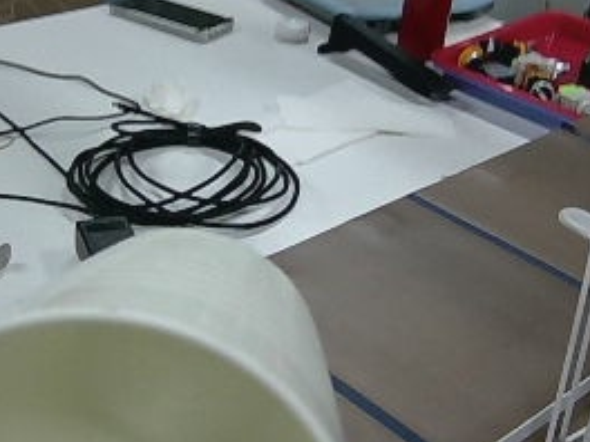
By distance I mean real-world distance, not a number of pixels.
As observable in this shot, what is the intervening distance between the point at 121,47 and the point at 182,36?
0.110m

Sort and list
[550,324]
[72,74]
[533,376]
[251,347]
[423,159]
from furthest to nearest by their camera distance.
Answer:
1. [72,74]
2. [423,159]
3. [550,324]
4. [533,376]
5. [251,347]

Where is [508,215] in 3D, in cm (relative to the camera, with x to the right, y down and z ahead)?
(19.8, -0.6, 96.4)

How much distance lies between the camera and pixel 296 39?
1.534m

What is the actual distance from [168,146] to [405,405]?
57.1cm

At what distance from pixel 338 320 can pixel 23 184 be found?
43.9 centimetres

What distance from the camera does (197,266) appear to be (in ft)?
0.601

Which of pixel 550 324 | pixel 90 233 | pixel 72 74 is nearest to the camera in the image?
pixel 550 324

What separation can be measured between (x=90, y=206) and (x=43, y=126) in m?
0.213

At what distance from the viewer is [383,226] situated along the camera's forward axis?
0.914m

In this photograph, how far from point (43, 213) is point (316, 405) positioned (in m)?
0.897

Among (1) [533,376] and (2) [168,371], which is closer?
(2) [168,371]

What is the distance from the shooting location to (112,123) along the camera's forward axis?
122.9 centimetres

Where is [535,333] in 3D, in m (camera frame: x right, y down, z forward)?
(0.182, 0.085, 0.791)

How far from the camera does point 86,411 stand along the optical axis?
0.207m

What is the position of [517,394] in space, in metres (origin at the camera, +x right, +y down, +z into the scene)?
(0.152, 0.118, 0.716)

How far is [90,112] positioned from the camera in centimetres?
125.0

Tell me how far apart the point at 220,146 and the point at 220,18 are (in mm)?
445

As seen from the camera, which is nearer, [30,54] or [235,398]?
[235,398]

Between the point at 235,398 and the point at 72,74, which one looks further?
the point at 72,74

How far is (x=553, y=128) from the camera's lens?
1.299 m

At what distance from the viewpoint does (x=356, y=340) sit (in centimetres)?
75.0

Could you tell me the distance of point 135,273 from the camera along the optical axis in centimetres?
17.4
